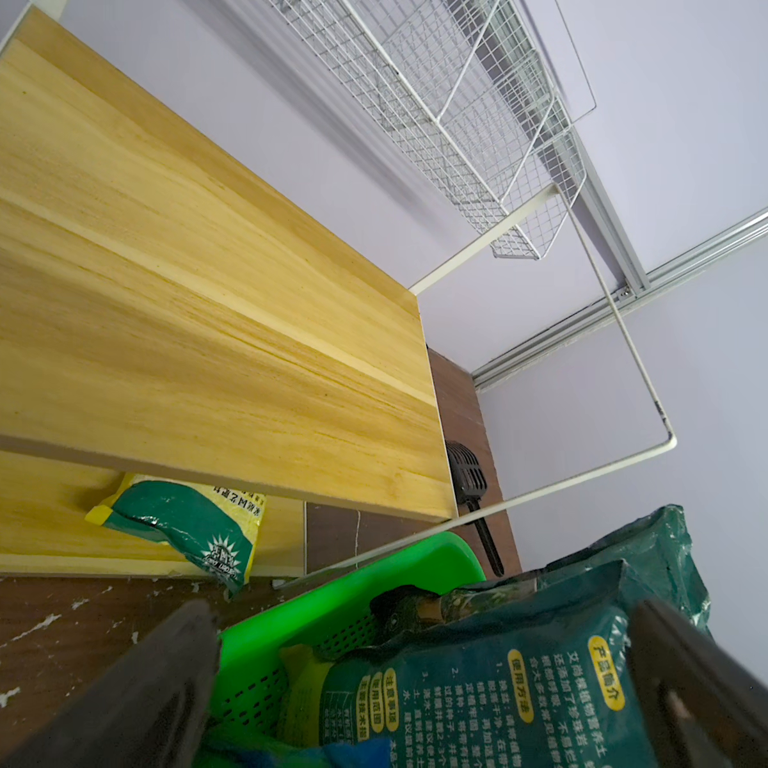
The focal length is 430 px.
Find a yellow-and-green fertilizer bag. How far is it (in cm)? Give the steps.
Pixel: (203, 518)
Edges: (122, 479), (253, 549)
Size in pixels = √((253 - 122)² + (549 - 479)²) = 149 px
Physical size ≈ 10.6 cm
Depth = focal length · physical size / size in pixels = 430 · 10.6 / 149 = 30.6 cm
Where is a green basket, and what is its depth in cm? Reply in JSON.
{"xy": [328, 619], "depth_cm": 38.3}
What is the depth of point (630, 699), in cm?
20.4
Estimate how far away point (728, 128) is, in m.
0.606
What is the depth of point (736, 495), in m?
0.679
